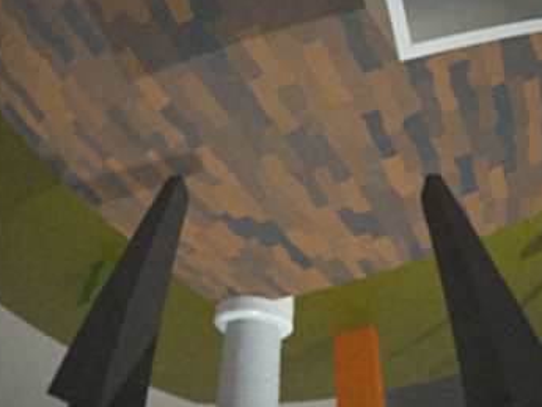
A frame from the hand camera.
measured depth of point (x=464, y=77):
6.6 inches
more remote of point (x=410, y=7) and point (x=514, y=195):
point (x=514, y=195)
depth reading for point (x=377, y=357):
83.6 inches
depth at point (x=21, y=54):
6.9 inches
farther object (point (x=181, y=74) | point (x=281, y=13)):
point (x=181, y=74)
